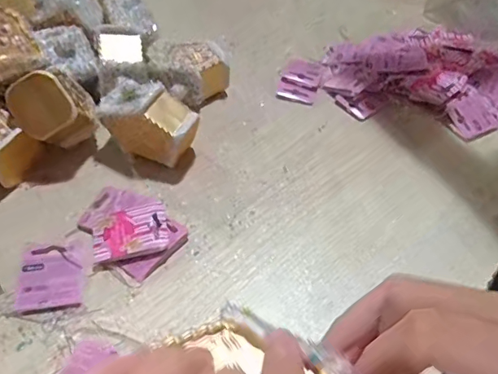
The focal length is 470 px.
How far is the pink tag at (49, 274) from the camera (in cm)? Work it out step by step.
Edge pixels: (18, 278), (85, 278)
Physical span ~ 5.1 cm
Apparent span = 85 - 18 = 67 px
Distance from the camera = focal length * physical span / apparent span = 470 * 5.1 / 67 = 35.8 cm
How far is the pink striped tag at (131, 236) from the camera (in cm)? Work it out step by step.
Edge pixels: (92, 240), (167, 225)
Physical span ~ 6.2 cm
Apparent span = sqrt((167 - 92)**2 + (240 - 225)**2) = 76 px
Distance from the camera = focal length * physical span / apparent span = 470 * 6.2 / 76 = 38.3 cm
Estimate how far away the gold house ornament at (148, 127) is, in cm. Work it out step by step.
Edge pixels: (109, 92), (183, 153)
Physical span ~ 9.0 cm
Apparent span = sqrt((183 - 109)**2 + (153 - 92)**2) = 96 px
Distance from the camera = focal length * physical span / apparent span = 470 * 9.0 / 96 = 44.1 cm
